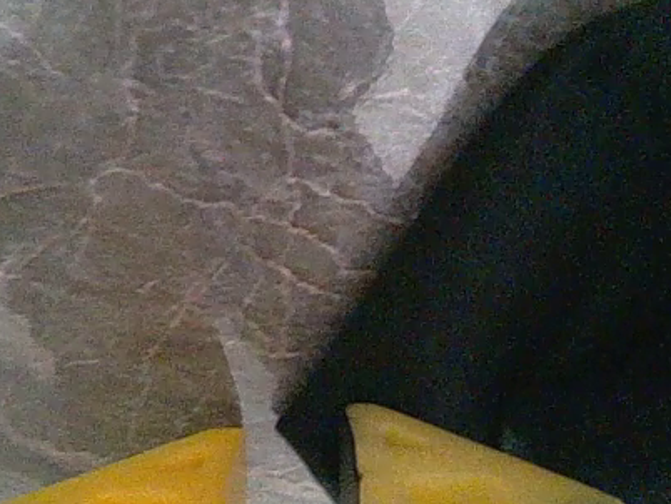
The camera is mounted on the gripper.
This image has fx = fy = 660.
Prompt: Range to the point at x=77, y=424?
Response: The distance between the camera and the point at x=77, y=424 comes out to 9.1 cm.

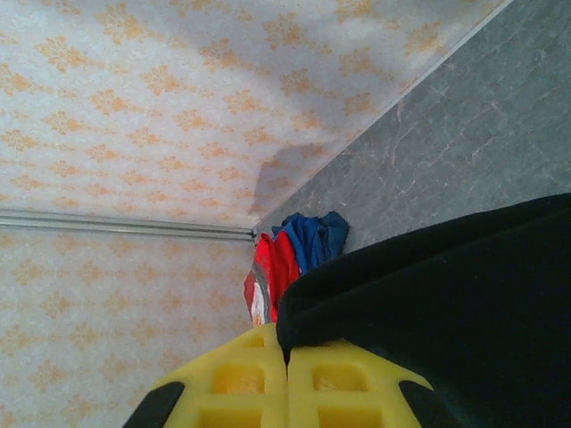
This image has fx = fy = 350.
Prompt: Range to the point at x=500, y=83?
Response: The distance between the camera and the point at x=500, y=83 comes out to 42.0 cm.

